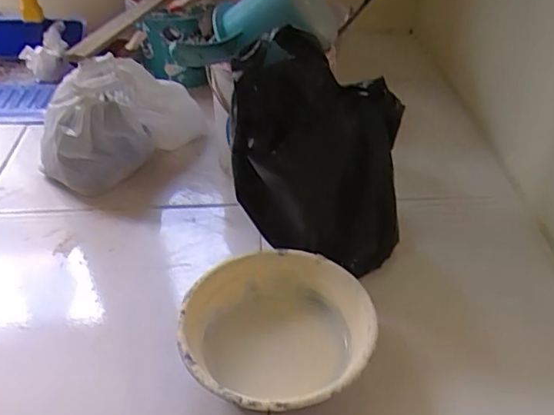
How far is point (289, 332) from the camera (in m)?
0.54
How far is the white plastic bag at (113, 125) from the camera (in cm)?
82.7
